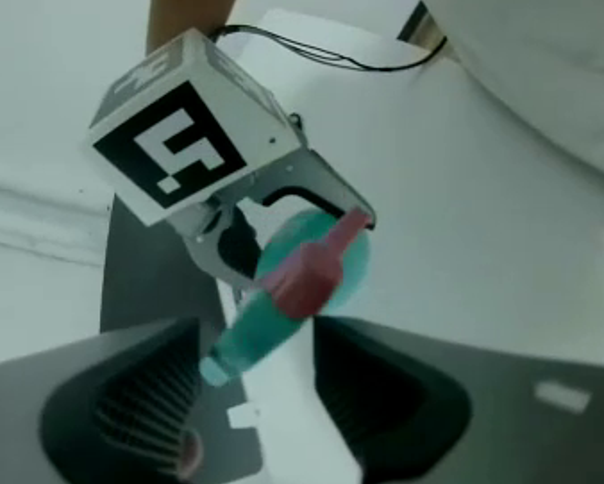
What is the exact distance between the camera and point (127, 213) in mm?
516

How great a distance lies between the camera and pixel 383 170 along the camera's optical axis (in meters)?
0.357

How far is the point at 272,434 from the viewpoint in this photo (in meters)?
0.409

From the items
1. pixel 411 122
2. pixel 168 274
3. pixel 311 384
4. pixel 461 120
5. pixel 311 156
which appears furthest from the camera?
pixel 168 274

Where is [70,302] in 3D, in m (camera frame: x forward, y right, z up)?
(0.541, -0.573, -0.186)

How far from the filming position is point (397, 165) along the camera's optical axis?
1.122 feet

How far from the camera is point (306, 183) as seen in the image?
17.1cm

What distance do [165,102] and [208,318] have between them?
483 mm

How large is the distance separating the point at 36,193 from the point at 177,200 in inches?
34.58

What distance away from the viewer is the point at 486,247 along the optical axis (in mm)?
265

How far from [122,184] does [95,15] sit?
0.755 m

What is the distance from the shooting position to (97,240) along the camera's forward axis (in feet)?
1.971

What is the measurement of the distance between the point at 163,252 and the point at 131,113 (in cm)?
50.3

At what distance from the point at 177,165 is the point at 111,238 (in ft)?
1.515

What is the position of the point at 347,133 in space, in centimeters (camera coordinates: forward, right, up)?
(40.3, 7.6, 16.8)

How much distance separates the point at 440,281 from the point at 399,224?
8.3 cm

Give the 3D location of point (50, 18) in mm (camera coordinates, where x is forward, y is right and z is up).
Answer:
(343, -625, 549)

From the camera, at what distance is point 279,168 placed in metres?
0.165

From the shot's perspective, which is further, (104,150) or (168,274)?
(168,274)

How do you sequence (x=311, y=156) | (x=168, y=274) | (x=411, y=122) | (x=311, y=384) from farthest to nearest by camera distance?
(x=168, y=274) → (x=311, y=384) → (x=411, y=122) → (x=311, y=156)

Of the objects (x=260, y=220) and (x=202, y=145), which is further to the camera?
(x=260, y=220)

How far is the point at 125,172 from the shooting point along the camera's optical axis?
0.340 feet

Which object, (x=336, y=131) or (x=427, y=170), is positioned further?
(x=336, y=131)
